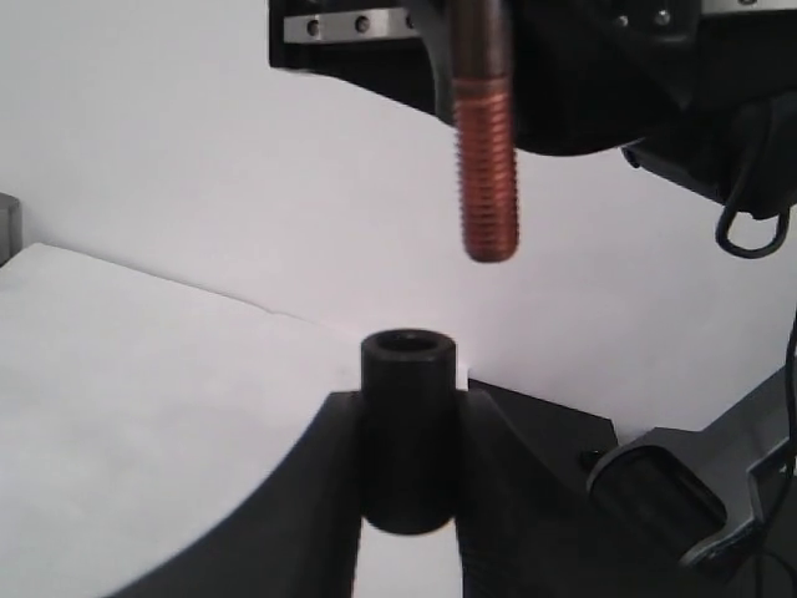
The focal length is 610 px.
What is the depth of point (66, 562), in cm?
44.0
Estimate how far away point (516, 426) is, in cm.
71.6
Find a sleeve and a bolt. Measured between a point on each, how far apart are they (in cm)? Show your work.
Sleeve: at (409, 430), depth ≈ 10.5 cm
Bolt: at (482, 150), depth ≈ 10.2 cm
Offset across the image ≈ 4.9 cm
Depth offset = 10.5 - 10.2 = 0.3 cm
Straight-line distance = √(offset across the image² + depth offset²) = √(4.9² + 0.3²) = 4.9 cm
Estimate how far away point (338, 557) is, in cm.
8.4
